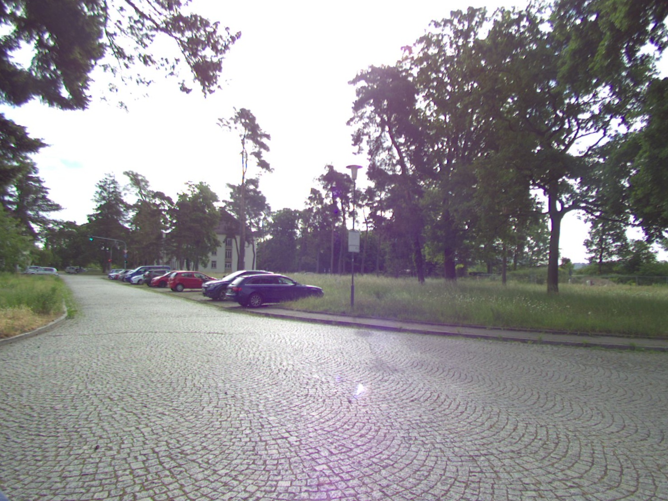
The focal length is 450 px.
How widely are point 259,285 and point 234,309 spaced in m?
1.48

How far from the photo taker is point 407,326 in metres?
13.6

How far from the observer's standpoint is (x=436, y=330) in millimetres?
12933

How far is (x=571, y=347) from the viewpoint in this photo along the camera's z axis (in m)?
10.6

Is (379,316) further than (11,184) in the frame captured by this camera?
Yes

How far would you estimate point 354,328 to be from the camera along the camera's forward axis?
526 inches

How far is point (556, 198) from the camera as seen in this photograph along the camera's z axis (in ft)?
83.8

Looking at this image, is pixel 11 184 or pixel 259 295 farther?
pixel 259 295

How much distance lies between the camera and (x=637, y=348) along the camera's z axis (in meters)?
10.5

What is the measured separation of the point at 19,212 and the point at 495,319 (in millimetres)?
86052

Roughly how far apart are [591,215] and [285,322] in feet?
83.4

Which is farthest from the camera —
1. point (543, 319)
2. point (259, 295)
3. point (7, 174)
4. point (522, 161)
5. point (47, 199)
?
point (47, 199)

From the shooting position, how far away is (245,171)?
57496mm

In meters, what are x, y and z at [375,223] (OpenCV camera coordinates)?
(7.32, -4.51, 79.37)

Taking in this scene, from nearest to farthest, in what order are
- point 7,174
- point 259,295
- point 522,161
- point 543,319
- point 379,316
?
point 7,174 < point 543,319 < point 379,316 < point 259,295 < point 522,161

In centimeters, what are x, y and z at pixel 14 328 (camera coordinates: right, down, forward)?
(-717, 170, 1002)

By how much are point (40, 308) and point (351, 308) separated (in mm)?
9930

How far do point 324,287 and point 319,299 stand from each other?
6.82 metres

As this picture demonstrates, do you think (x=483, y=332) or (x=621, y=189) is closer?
(x=483, y=332)

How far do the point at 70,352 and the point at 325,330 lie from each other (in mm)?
6001

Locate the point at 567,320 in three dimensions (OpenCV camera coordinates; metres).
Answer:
(6.75, 1.96, 12.94)

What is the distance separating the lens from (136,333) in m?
11.0

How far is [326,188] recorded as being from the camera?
252 ft
